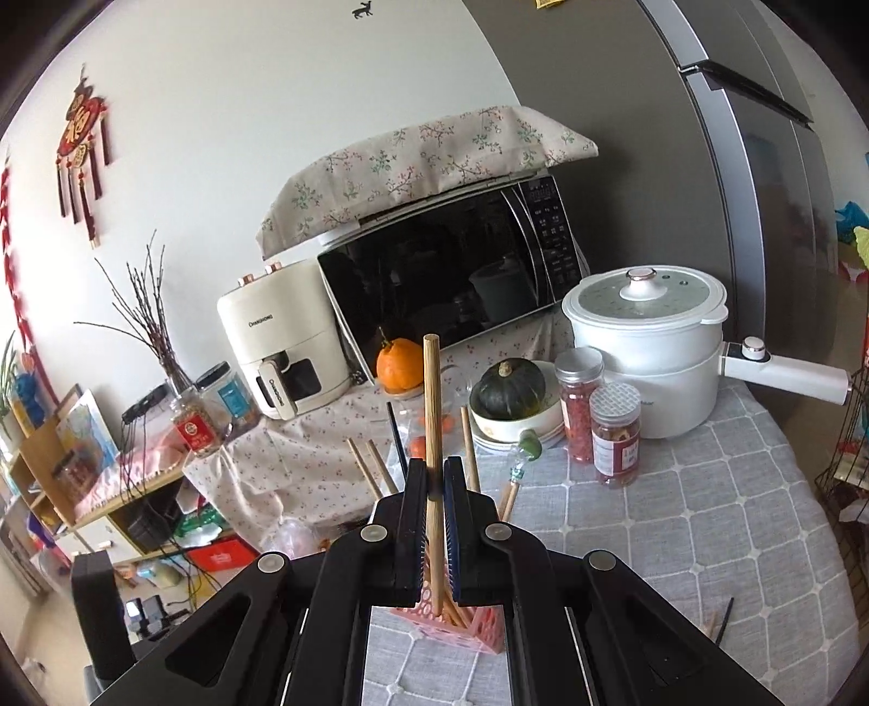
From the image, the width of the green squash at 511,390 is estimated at 10.5 cm.
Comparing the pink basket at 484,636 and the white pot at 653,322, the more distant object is the white pot.
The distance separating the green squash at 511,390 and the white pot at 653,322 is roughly 21.1 cm.
